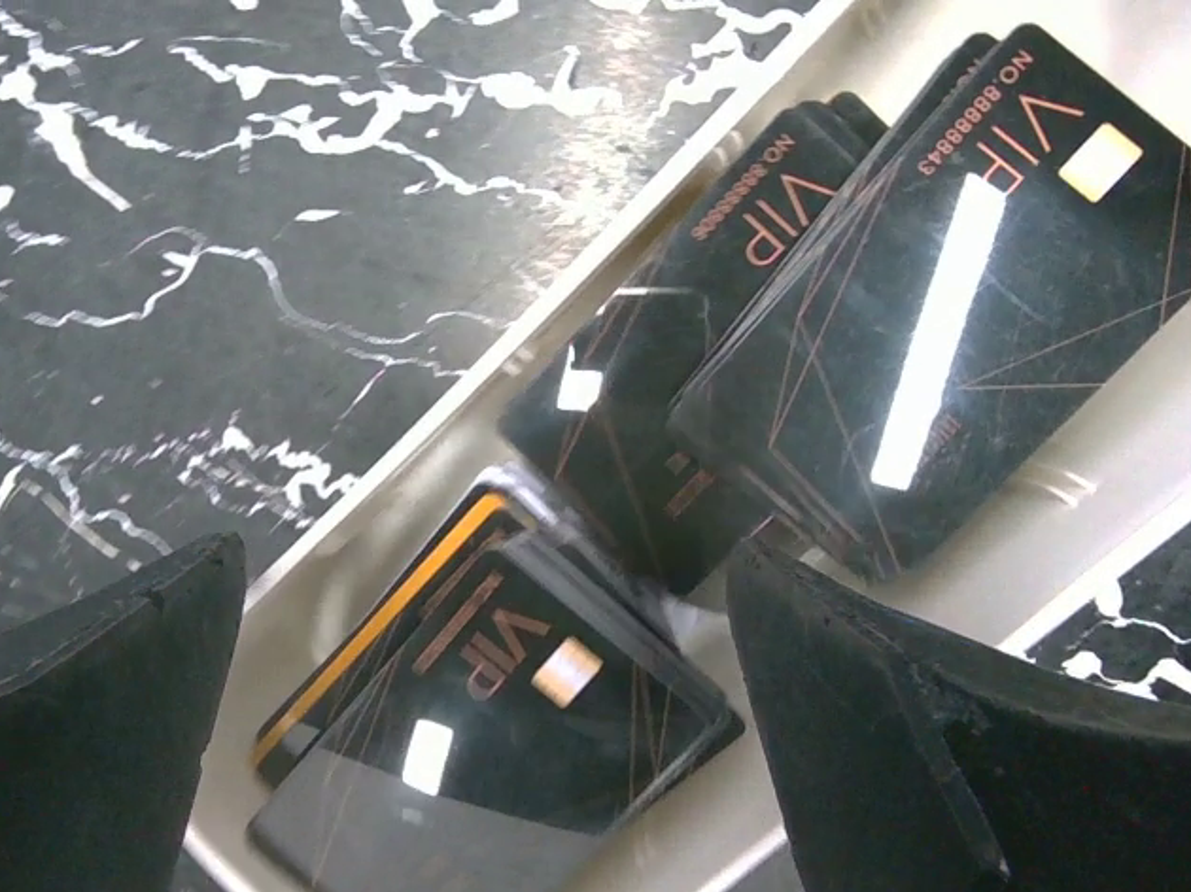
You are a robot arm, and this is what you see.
To grasp the black credit card at 1040,227, the gripper must open about 5.5 centimeters.
From the viewpoint of this photo, the dark card at 583,424 is 16.6 centimeters away.
